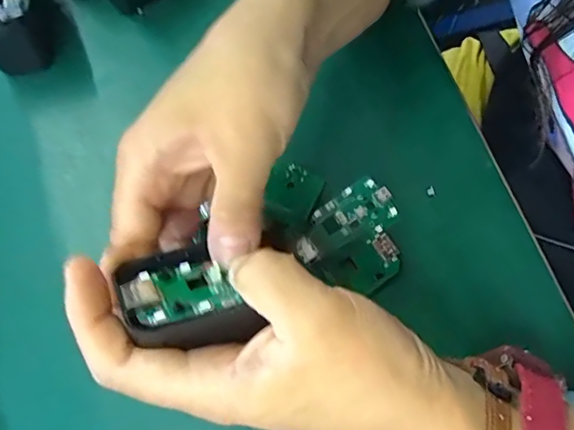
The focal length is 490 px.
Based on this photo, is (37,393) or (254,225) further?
(37,393)

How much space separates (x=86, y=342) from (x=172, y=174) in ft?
0.229

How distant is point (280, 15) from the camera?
0.643 feet

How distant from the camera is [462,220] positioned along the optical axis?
0.267 metres

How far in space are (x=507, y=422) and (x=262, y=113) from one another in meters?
0.146

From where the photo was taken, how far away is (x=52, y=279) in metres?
0.320

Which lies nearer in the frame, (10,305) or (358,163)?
(358,163)

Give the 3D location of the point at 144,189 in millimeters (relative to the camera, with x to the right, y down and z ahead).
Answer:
(-55, -10, 201)

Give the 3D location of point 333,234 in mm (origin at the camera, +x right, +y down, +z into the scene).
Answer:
(26, 11, 267)

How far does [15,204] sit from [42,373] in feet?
0.331

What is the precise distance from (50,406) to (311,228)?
18.0 cm

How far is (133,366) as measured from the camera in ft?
0.558

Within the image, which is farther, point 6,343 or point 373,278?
point 6,343

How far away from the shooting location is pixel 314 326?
0.157m

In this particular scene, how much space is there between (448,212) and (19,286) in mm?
256

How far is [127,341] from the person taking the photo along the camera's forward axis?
0.567ft

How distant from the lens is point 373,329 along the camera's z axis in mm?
161

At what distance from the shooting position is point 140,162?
19.8 centimetres

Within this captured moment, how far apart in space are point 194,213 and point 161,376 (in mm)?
90

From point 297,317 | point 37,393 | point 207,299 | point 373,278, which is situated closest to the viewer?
point 297,317

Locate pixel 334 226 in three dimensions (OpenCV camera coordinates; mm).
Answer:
(27, 7, 271)

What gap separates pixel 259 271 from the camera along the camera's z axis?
17.0 cm

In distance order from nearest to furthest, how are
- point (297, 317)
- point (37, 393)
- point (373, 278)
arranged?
point (297, 317) < point (373, 278) < point (37, 393)
